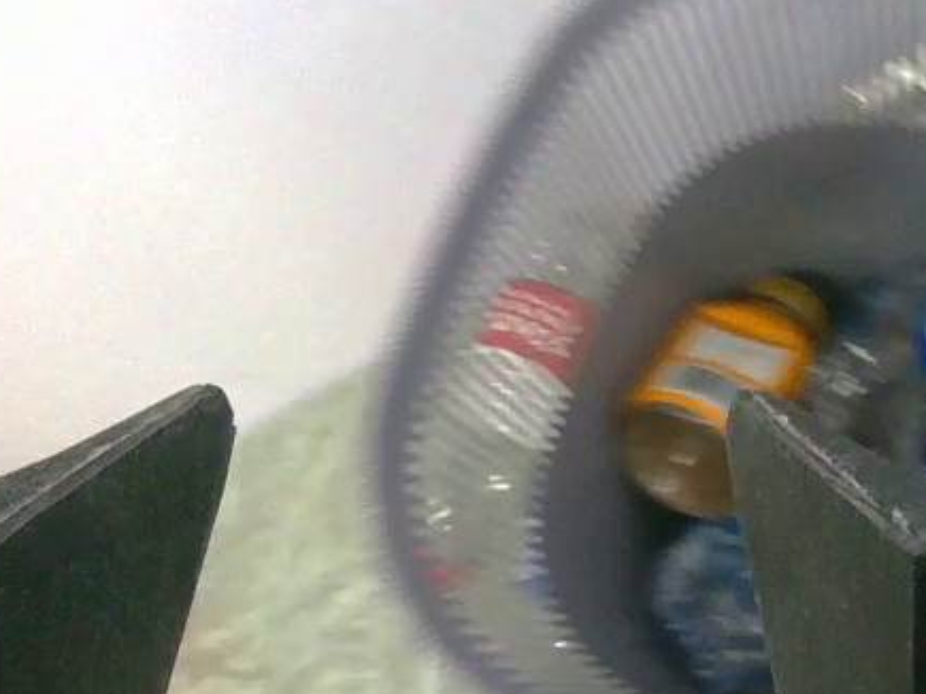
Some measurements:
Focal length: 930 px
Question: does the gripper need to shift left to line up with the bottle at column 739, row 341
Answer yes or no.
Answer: no

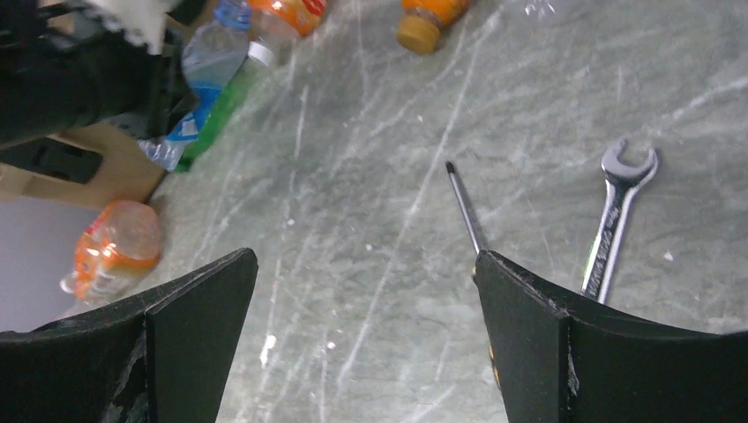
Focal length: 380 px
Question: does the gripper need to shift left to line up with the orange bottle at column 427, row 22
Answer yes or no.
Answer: no

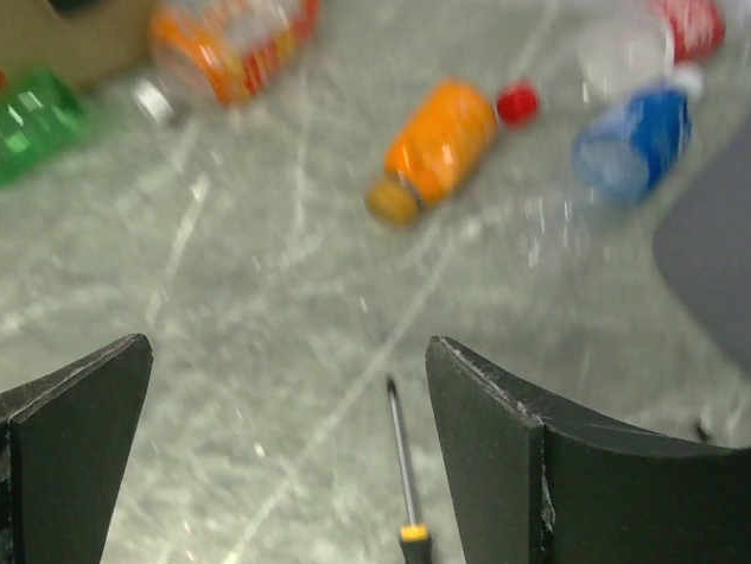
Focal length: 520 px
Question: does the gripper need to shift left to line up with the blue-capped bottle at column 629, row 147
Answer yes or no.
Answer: no

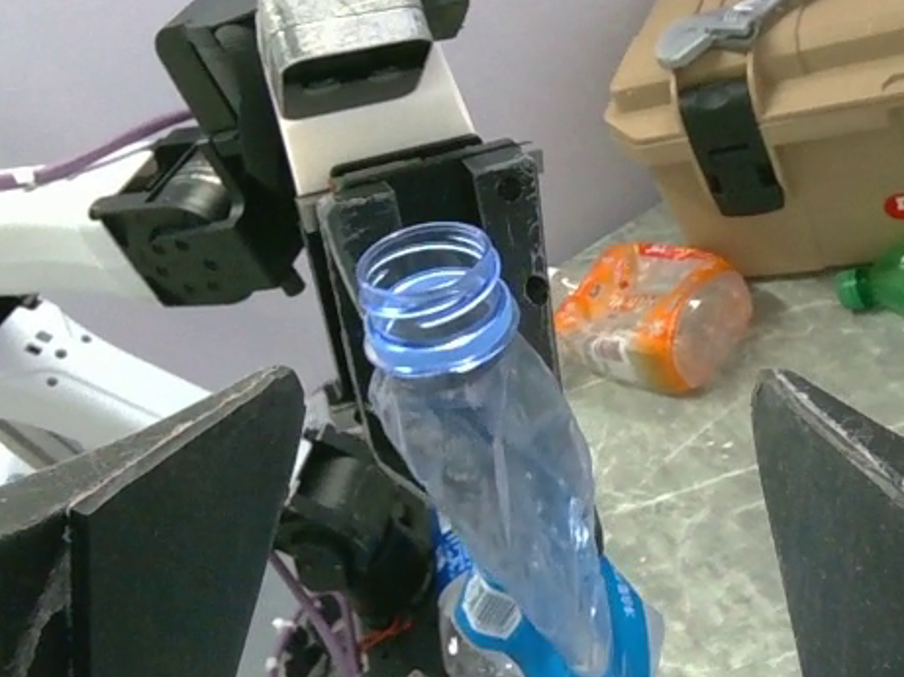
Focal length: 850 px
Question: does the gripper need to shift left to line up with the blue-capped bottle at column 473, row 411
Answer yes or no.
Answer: yes

